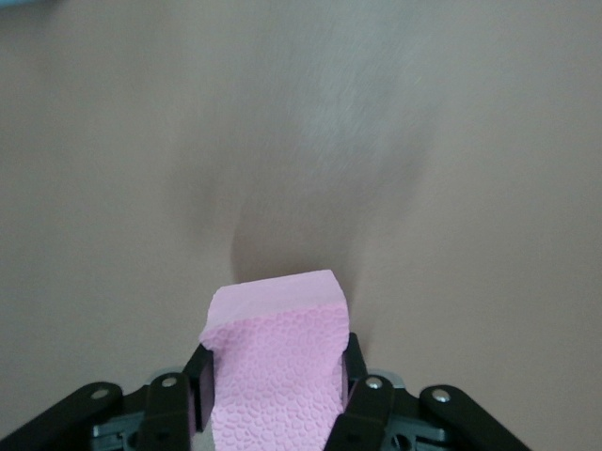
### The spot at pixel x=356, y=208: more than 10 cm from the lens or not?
yes

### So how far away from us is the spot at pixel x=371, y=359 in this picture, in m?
0.226

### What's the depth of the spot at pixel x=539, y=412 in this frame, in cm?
23.4

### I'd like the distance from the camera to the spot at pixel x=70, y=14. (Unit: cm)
20.1

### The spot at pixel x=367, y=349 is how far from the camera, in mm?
225

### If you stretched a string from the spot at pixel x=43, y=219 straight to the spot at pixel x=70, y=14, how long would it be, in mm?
116

